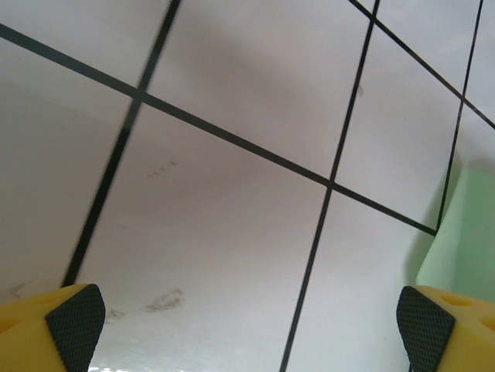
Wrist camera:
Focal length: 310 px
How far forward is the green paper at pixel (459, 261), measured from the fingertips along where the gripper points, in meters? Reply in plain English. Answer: In the pointing direction, the distance still to close between the jaws and the green paper at pixel (459, 261) is 0.100 m.
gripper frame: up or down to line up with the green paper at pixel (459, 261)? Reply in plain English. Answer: To aim directly at the green paper at pixel (459, 261), the end effector must shift, in its own frame, down.
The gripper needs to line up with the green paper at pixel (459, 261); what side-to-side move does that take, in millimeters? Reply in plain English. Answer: Centering the tool tip on the green paper at pixel (459, 261) calls for a sideways translation of 148 mm right.
